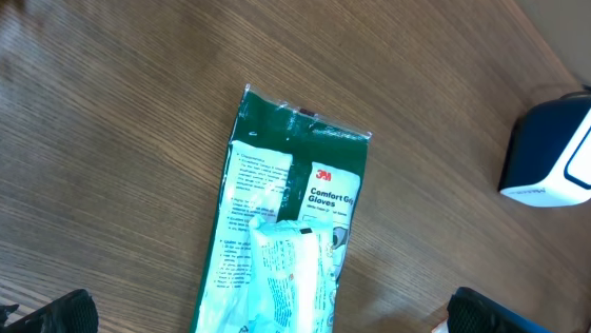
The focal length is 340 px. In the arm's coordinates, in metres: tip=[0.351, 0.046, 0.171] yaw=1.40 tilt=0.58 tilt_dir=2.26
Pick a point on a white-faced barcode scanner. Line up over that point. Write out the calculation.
White-faced barcode scanner: at (558, 156)
Going straight down, the gripper lands at: (178, 225)
Error right in the image ~ 0.379 m
Error up in the image ~ 0.062 m
Image right, in the arm's axes = (cos(yaw), sin(yaw)) = (cos(1.40), sin(1.40)) = (0.170, 0.985)
Image up, in the arm's axes = (-sin(yaw), cos(yaw)) = (-0.985, 0.170)
Move = error right * image right + error up * image up = 0.379 * (0.170, 0.985) + 0.062 * (-0.985, 0.170) = (0.003, 0.384) m
Goal = tip + move = (0.351, 0.046) + (0.003, 0.384) = (0.354, 0.430) m
Length of the move = sqrt(0.003**2 + 0.384**2) = 0.384 m
Already lined up (within 0.02 m)? 0.384 >= 0.02, so no
